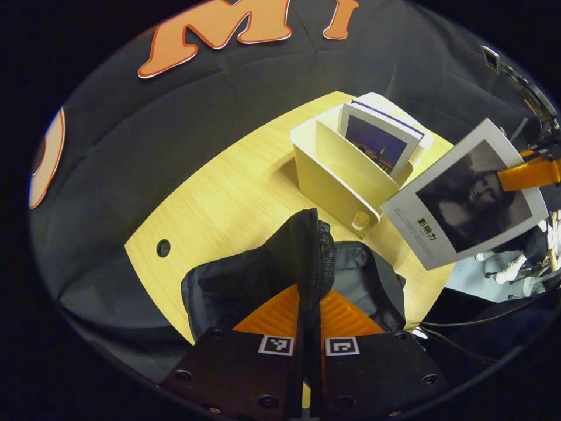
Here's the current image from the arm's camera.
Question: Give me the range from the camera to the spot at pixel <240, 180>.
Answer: 20.8 inches

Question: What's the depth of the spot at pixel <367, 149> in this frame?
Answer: 13.1 inches

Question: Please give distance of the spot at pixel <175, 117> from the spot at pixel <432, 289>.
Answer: 30.8 inches

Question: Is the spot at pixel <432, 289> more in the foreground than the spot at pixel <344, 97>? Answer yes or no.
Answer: yes

